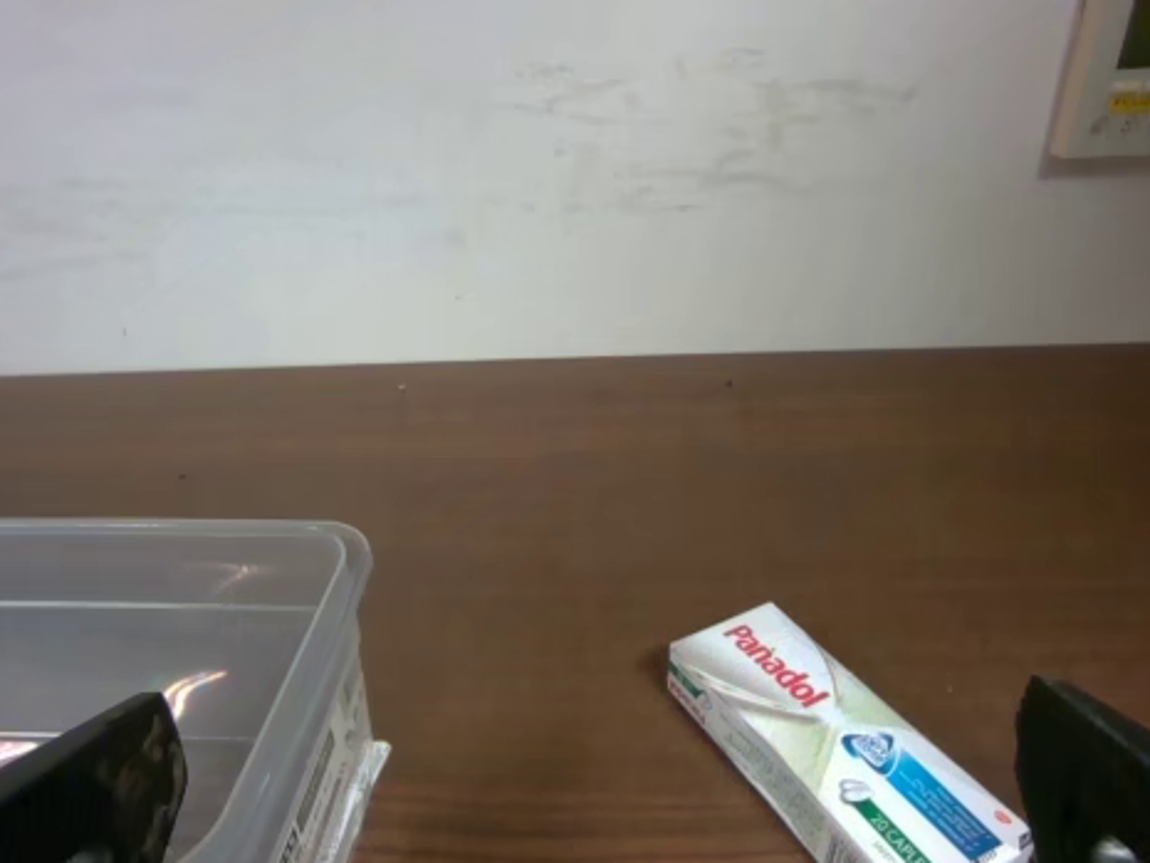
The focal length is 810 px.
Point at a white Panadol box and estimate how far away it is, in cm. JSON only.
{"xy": [896, 819], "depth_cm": 23.7}
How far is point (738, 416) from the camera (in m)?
0.533
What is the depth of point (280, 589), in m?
0.266
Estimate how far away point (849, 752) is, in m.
0.258
